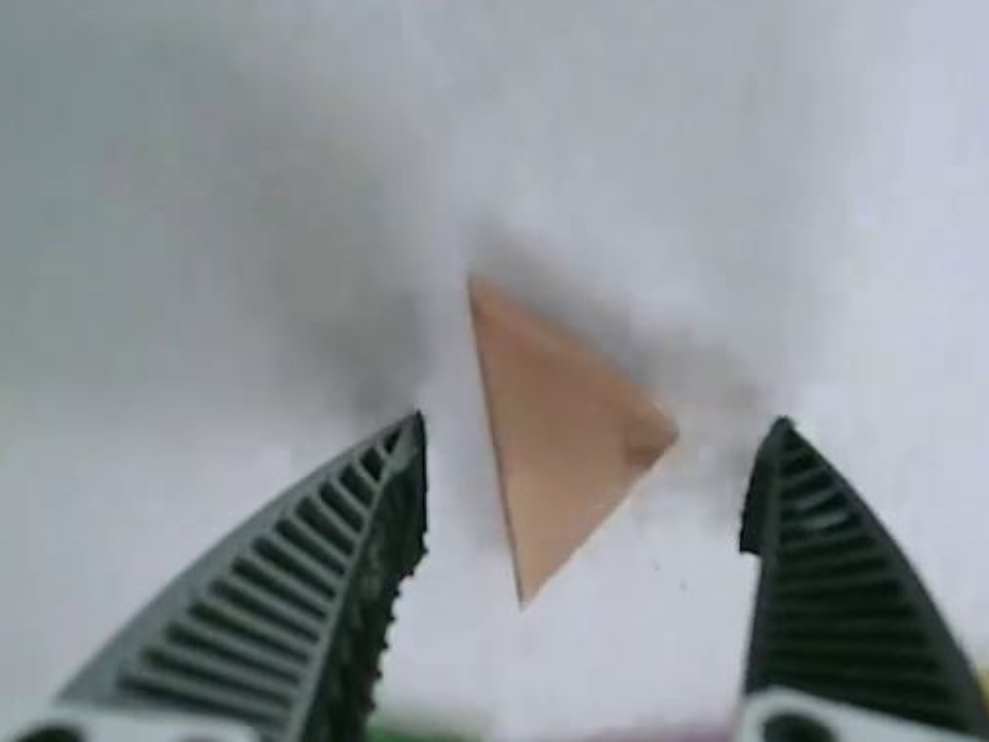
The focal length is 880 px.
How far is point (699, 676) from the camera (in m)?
0.14
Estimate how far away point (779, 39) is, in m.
0.11
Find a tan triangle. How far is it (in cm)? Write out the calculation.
Position in the image: (565, 429)
Endpoints: (493, 442), (662, 412)
Span in the image = sqrt((662 - 493)**2 + (442 - 412)**2) = 172 px
True span ~ 2.5 cm
Distance from the camera = focal length * true span / span in the image = 880 * 2.5 / 172 = 12.8 cm
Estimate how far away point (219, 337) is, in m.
0.13
